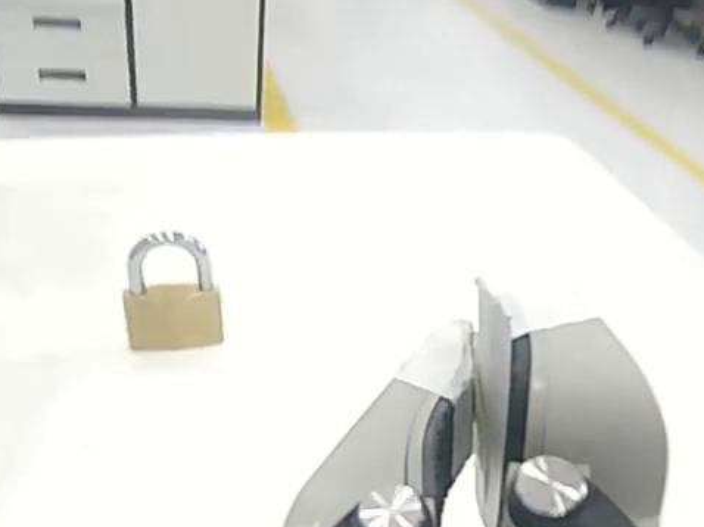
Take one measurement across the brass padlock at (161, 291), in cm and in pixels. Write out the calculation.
Real size ≈ 4.2 cm
Opposite edges: (124, 294), (214, 288)
Size in the image = √((214 - 124)² + (294 - 288)²) = 90 px
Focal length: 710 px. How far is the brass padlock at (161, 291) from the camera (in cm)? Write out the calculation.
Distance = focal length × real size / size in the image = 710 × 4.2 / 90 = 33.1 cm
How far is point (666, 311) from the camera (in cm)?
45.3
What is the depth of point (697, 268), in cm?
50.5
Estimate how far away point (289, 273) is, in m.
0.422
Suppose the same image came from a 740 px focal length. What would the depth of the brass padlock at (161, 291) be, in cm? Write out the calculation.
Distance = focal length × real size / size in the image = 740 × 4.2 / 90 = 34.5 cm
